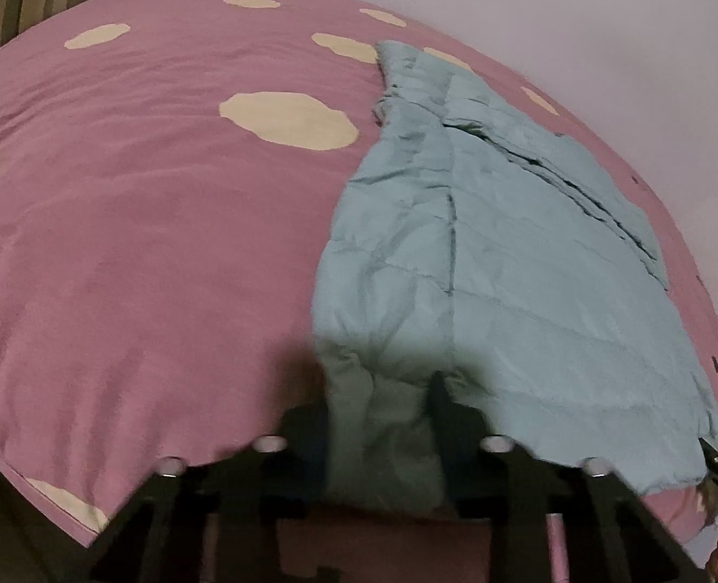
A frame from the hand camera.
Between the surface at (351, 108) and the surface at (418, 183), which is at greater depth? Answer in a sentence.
The farther one is the surface at (351, 108).
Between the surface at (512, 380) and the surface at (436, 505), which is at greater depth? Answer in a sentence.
The farther one is the surface at (512, 380).
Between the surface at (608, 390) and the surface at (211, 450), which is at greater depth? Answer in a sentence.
The farther one is the surface at (608, 390).
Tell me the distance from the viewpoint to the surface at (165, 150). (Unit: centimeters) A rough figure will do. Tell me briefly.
Roughly 17cm from the viewpoint.
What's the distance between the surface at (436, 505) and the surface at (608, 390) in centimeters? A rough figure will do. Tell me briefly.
Around 15cm.
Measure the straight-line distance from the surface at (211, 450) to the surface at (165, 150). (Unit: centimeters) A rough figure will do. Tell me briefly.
approx 17cm
